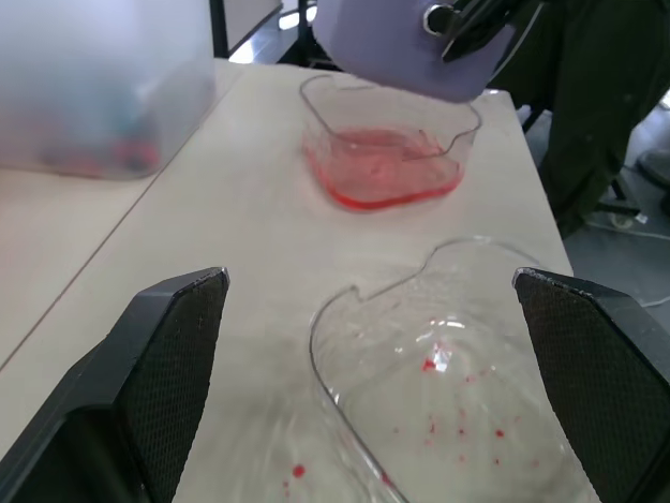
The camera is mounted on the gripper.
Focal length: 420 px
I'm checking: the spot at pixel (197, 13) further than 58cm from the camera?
Nope.
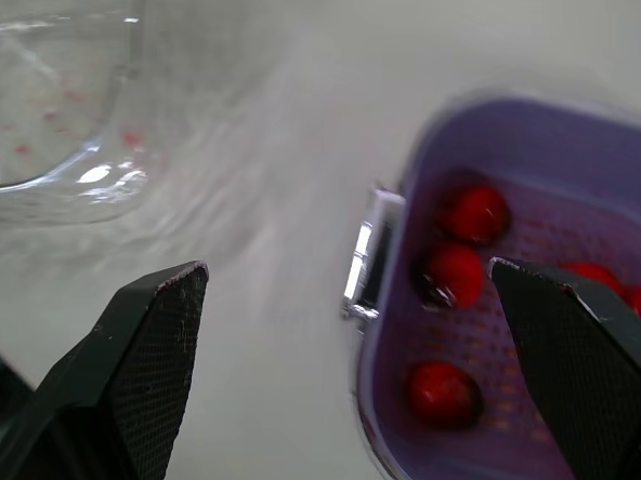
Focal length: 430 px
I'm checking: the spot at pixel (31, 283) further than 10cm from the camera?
Yep.
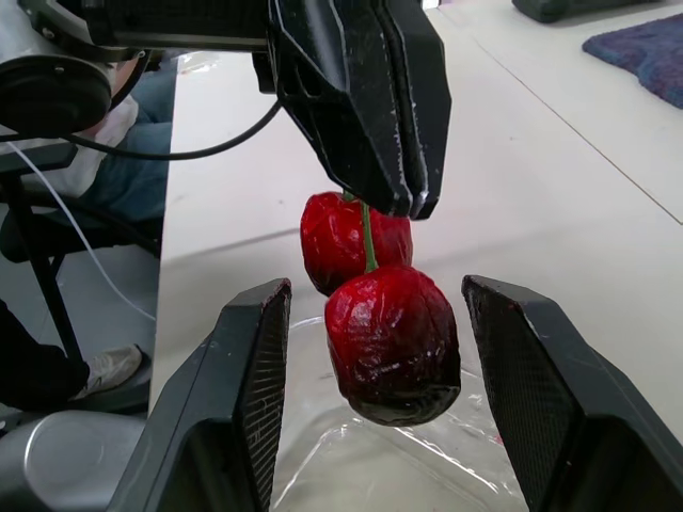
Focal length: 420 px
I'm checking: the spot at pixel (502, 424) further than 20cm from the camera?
Nope.
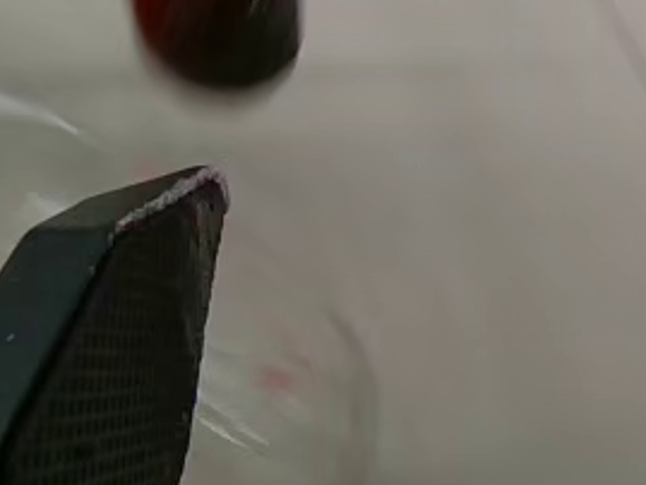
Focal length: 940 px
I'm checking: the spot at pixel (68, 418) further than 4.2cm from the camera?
Yep.
